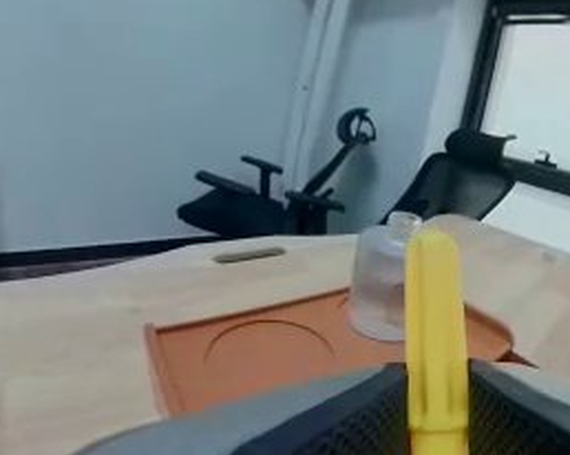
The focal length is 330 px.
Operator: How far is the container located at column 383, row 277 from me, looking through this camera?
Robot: 22.3 centimeters
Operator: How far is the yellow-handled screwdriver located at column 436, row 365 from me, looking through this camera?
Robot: 9.1 centimeters
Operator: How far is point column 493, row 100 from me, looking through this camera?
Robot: 130.0 centimeters
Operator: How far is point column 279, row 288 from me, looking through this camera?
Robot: 44.5 centimeters
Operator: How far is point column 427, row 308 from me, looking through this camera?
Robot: 9.6 centimeters
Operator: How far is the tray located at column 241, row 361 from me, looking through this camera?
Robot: 21.5 centimeters
